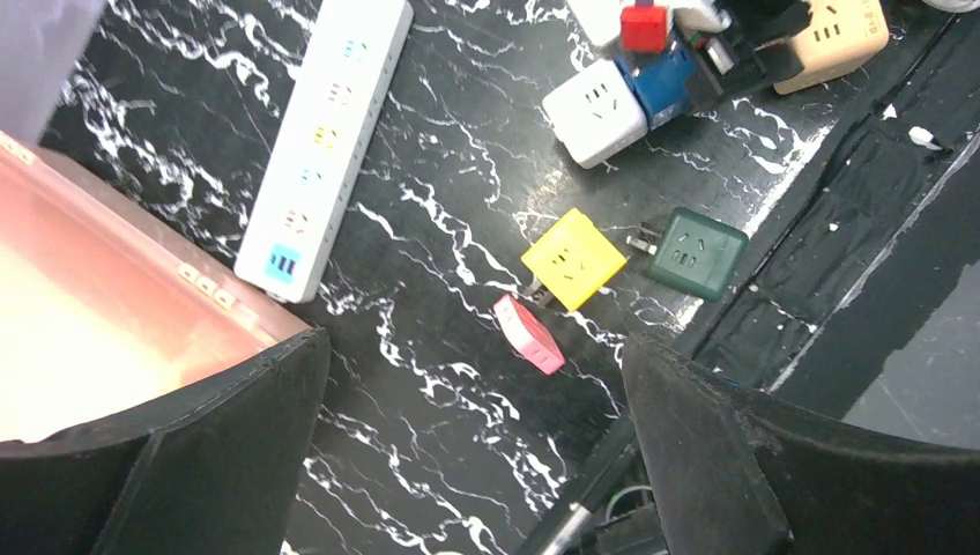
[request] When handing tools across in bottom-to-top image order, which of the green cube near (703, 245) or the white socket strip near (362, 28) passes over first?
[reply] the green cube
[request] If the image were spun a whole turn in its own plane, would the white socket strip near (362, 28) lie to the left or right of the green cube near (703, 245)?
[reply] left
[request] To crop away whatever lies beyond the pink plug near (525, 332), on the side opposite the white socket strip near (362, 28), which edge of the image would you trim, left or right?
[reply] right
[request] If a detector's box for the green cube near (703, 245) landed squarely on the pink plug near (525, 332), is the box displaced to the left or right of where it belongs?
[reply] left
